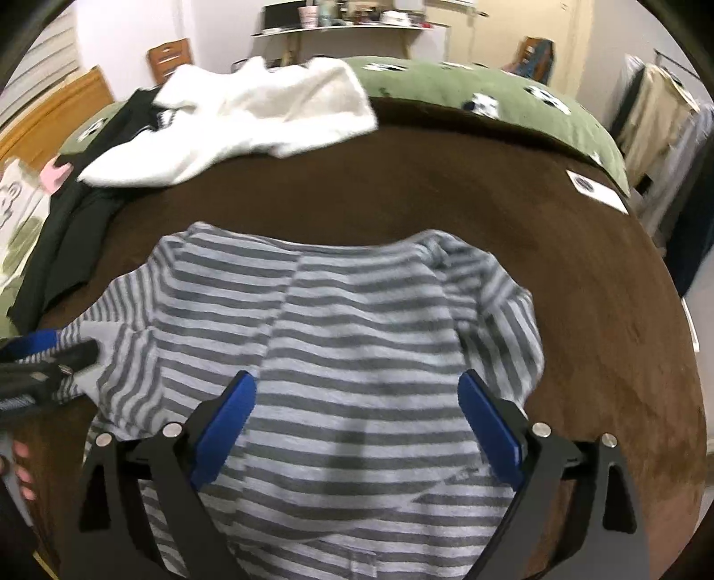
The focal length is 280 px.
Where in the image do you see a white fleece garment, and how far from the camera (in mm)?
(251, 121), 431 mm

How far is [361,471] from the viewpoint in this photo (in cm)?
14.6

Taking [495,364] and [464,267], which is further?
[464,267]

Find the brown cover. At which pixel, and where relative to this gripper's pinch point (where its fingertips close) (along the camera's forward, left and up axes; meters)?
(447,188), offset (0.243, -0.137, 0.198)

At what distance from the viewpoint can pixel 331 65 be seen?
1.250 ft

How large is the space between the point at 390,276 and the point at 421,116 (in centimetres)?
44.3

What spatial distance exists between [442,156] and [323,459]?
1.584 ft

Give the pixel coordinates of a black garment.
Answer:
[76,232]

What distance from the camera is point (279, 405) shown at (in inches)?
6.34

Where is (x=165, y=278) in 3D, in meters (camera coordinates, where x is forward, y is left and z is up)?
(0.271, 0.226, 0.021)

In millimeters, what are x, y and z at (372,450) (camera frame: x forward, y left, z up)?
(153, -11, -97)

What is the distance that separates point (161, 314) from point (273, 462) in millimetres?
198

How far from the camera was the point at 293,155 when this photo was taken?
17.20 inches

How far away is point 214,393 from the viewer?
0.195 meters

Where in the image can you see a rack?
(661, 121)

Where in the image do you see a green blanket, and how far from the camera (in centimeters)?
(491, 99), 42.0 centimeters

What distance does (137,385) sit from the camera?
0.194m

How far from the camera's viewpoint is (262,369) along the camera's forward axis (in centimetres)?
18.0

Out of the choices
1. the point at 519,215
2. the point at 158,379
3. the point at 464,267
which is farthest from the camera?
the point at 519,215

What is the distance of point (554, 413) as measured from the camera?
18.7 centimetres

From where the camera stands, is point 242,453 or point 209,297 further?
point 209,297

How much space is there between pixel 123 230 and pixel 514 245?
0.632m
